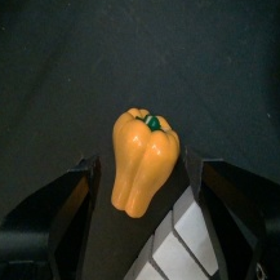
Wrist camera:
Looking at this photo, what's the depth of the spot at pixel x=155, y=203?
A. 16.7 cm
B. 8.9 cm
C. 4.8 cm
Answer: A. 16.7 cm
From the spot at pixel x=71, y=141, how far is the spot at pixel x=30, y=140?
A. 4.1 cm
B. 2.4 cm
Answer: A. 4.1 cm
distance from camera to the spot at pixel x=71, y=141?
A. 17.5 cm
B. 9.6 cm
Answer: A. 17.5 cm
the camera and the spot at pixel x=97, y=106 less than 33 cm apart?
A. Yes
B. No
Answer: A. Yes
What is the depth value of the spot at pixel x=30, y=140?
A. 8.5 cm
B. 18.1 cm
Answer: B. 18.1 cm
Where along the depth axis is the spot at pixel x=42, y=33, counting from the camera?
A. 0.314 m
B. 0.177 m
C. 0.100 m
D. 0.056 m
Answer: B. 0.177 m
